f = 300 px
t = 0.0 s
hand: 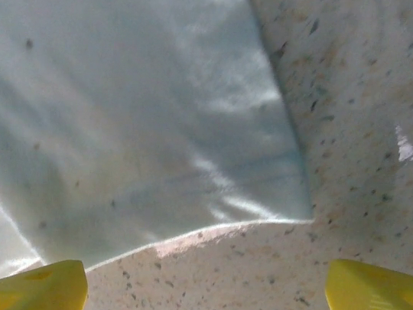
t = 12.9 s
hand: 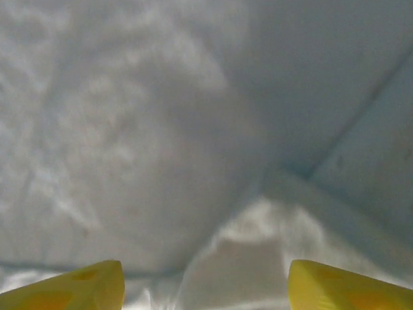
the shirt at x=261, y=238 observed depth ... 13.1 cm
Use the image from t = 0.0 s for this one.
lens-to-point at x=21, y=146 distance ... 11.6 cm
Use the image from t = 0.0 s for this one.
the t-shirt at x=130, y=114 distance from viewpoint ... 10.1 cm
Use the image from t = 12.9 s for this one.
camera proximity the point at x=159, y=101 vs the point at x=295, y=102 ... the point at x=295, y=102
